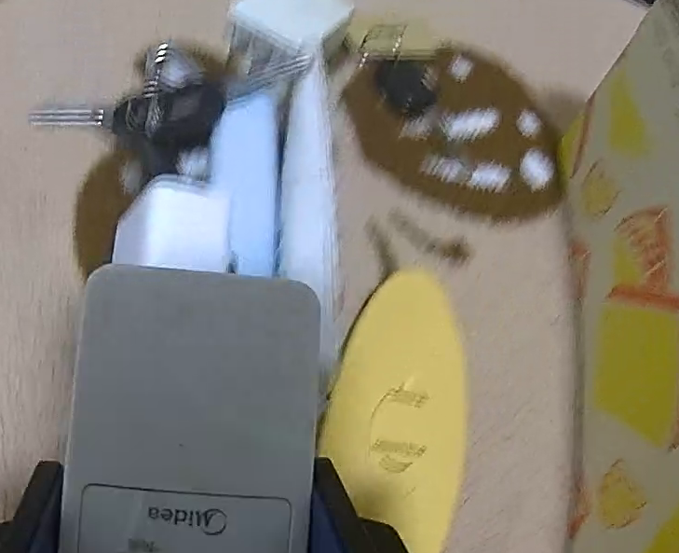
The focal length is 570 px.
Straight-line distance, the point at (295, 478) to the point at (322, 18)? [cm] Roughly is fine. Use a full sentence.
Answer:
The vector from the point at (295, 478) to the point at (322, 18) has a length of 24 cm.
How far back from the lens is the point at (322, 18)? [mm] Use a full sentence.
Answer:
The depth of the point at (322, 18) is 273 mm.
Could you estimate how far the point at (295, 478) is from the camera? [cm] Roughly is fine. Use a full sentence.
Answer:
From where the picture was taken, the point at (295, 478) is about 11 cm away.
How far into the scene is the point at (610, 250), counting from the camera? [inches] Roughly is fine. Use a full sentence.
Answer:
The point at (610, 250) is at a depth of 9 in.
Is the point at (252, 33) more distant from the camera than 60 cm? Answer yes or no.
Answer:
no
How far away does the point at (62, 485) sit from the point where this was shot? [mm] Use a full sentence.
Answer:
In camera coordinates, the point at (62, 485) has a depth of 97 mm.
